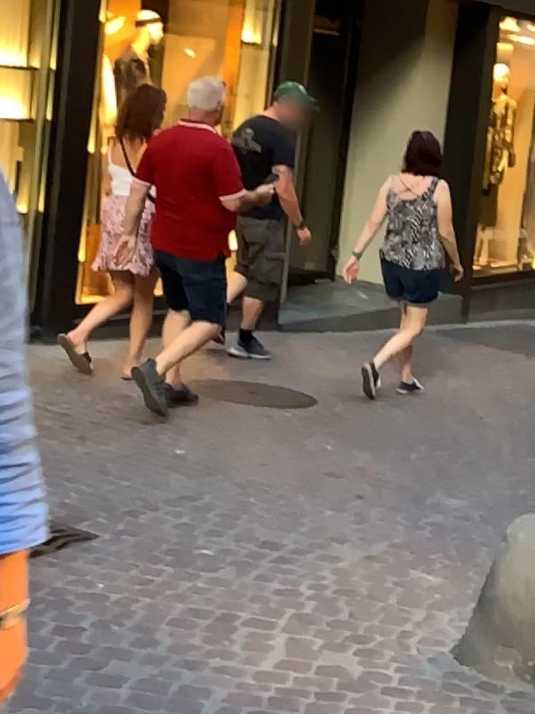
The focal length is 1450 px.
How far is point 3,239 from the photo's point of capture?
1.59 metres

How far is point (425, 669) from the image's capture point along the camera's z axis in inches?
151

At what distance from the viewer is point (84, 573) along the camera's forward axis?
444 cm

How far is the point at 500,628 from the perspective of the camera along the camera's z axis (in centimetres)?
389
